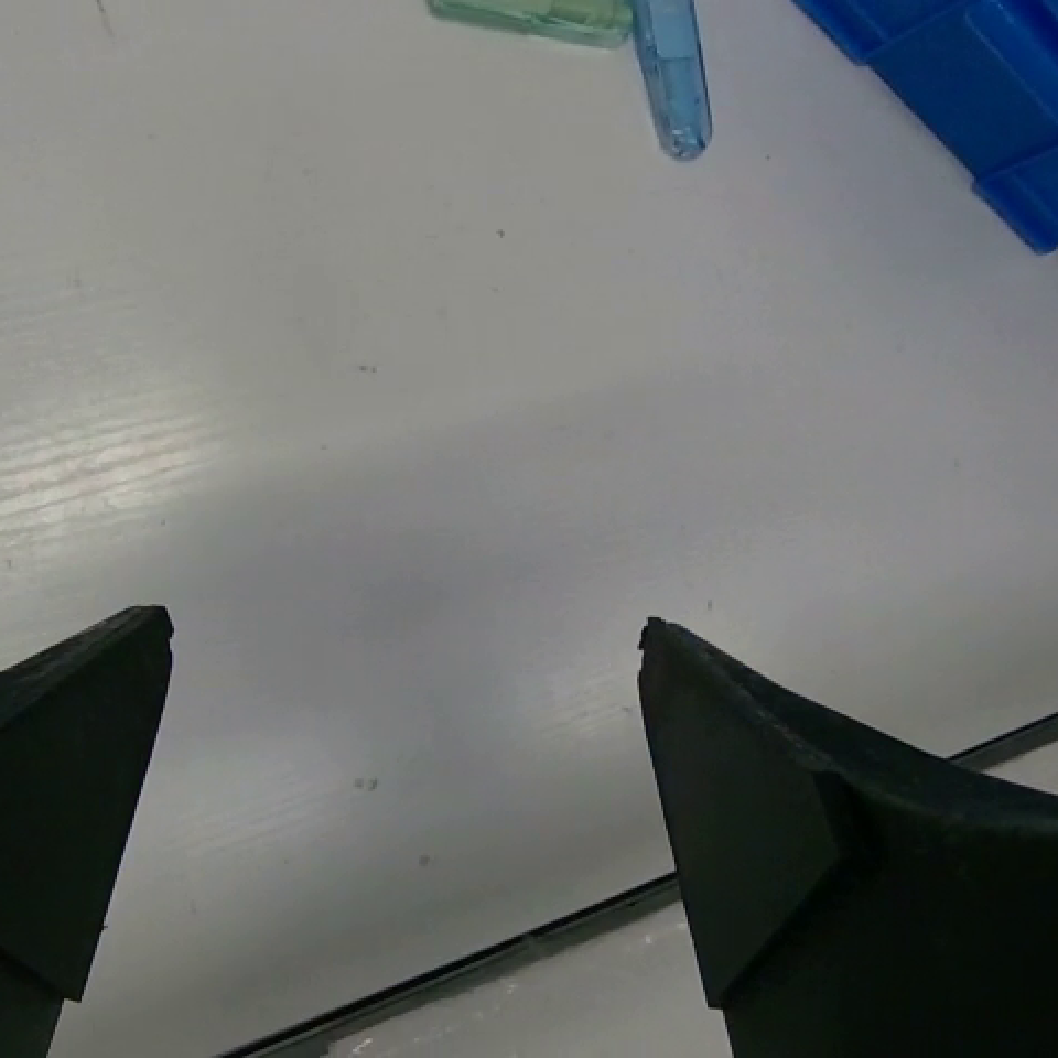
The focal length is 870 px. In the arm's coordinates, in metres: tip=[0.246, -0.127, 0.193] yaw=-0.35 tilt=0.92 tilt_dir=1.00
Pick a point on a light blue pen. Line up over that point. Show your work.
Light blue pen: at (673, 78)
Spot straight below the gripper: (284, 581)
Gap right in the picture ≈ 0.150 m
Gap up in the picture ≈ 0.204 m
Picture right, in the arm's axes = (cos(yaw), sin(yaw)) = (cos(-0.35), sin(-0.35)) = (0.939, -0.343)
Picture up, in the arm's axes = (-sin(yaw), cos(yaw)) = (0.343, 0.939)
Move = gap right × picture right + gap up × picture up = 0.150 × (0.939, -0.343) + 0.204 × (0.343, 0.939) = (0.211, 0.140) m
New position = tip + move = (0.246, -0.127) + (0.211, 0.140) = (0.457, 0.013) m
Distance to move = √(0.211² + 0.140²) = 0.253 m
Already lined up (within 0.02 m)? 0.253 ≥ 0.02, so no
